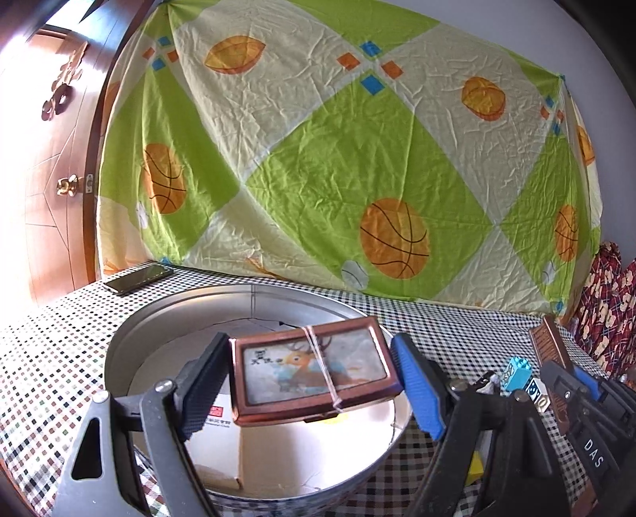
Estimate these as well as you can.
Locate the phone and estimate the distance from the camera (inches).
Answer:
column 138, row 278, 16.0 inches
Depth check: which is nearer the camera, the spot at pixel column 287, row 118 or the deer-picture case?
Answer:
The deer-picture case
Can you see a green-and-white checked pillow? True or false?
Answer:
False
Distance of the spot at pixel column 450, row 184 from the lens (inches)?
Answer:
16.1 inches
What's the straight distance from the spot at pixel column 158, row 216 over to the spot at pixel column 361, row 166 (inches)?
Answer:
17.5 inches
